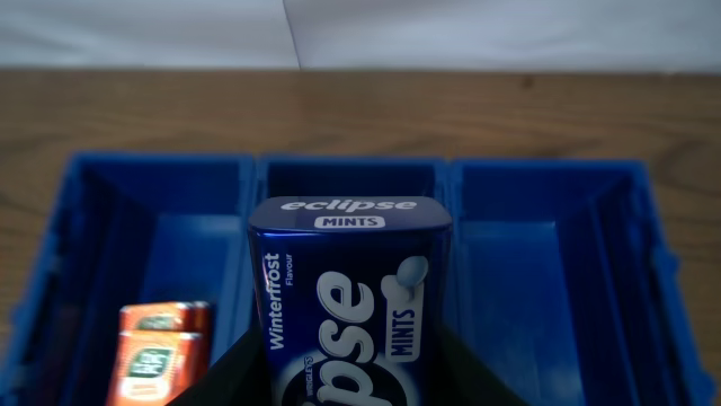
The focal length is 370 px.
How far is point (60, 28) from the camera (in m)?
0.27
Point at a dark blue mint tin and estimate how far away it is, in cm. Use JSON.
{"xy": [352, 252], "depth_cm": 6.2}
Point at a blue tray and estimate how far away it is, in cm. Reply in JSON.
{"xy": [564, 308], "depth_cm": 23.6}
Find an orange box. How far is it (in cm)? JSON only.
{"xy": [156, 361], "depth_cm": 18.6}
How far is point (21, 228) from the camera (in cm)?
26.8
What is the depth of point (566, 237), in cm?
24.3
